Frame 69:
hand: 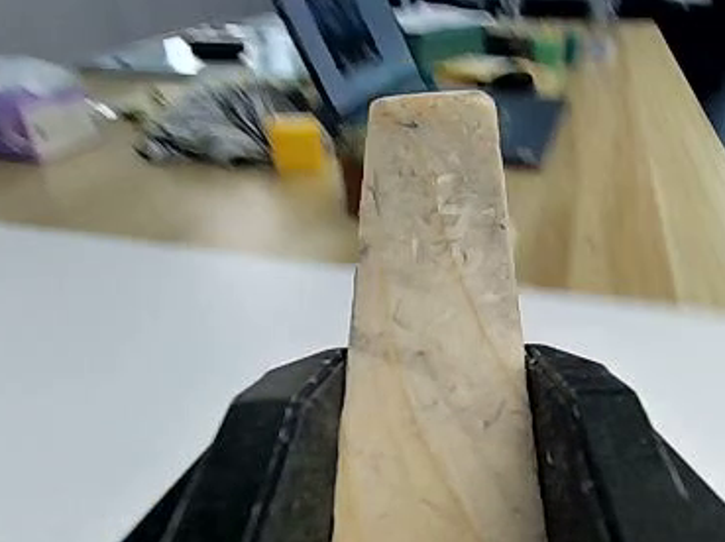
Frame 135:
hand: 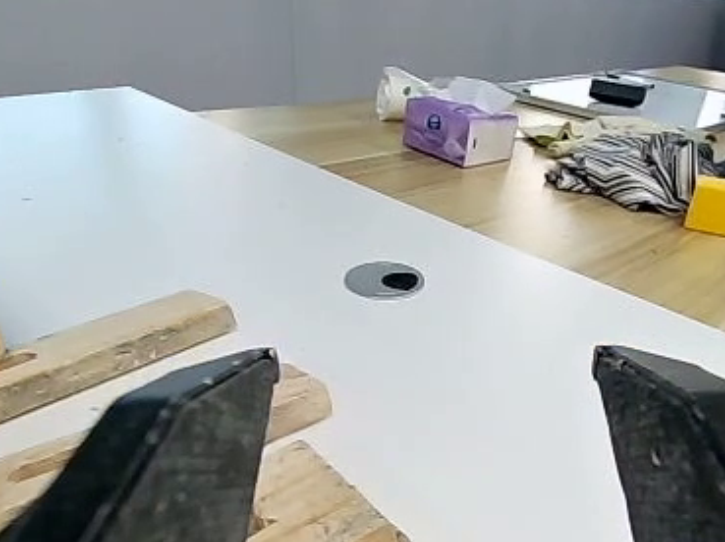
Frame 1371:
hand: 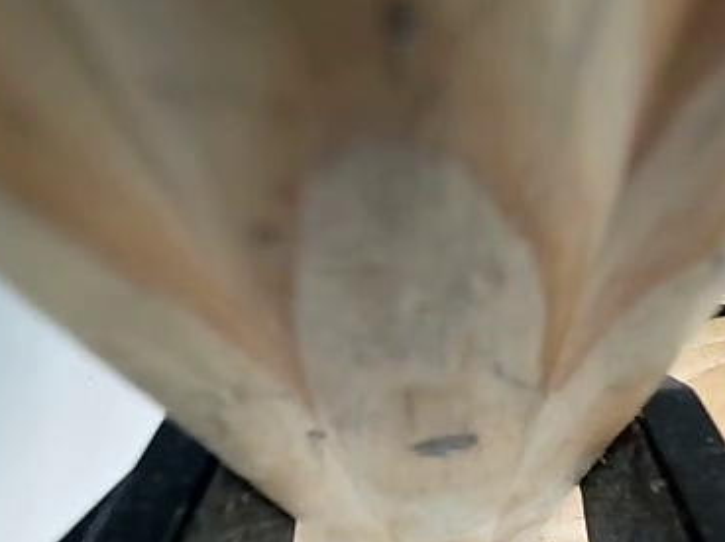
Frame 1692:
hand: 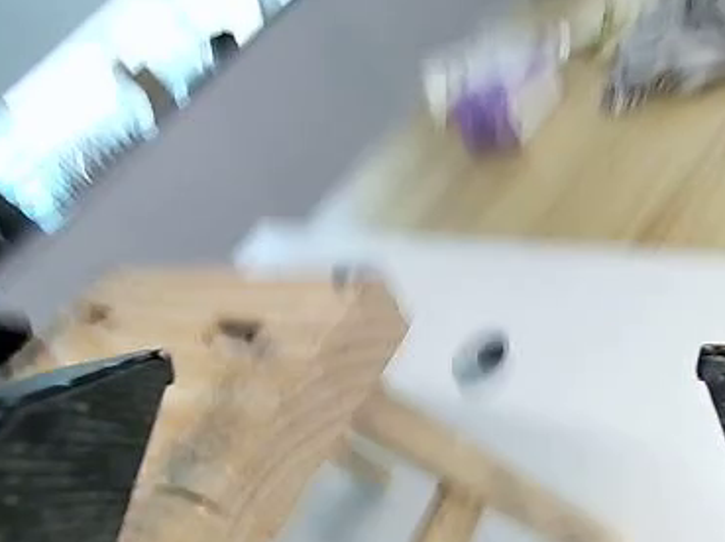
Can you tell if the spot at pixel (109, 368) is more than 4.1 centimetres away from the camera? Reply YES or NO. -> YES
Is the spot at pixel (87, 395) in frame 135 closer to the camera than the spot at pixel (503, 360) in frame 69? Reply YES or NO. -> NO
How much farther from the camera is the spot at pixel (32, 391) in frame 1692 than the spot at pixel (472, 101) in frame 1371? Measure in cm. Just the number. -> 2.9
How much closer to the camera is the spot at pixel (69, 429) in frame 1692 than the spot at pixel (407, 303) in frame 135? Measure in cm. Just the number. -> 35.1
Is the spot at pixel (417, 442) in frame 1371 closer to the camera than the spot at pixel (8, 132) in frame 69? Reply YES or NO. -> YES
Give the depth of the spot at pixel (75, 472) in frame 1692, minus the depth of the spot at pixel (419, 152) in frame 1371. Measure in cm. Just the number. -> 2.9
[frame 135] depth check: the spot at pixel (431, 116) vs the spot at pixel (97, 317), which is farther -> spot at pixel (431, 116)
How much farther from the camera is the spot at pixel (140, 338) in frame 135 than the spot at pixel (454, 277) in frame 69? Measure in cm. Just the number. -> 24.4
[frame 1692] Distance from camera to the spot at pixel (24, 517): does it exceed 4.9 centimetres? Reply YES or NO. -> YES
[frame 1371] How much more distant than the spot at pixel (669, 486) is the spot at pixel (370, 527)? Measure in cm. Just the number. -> 2.2
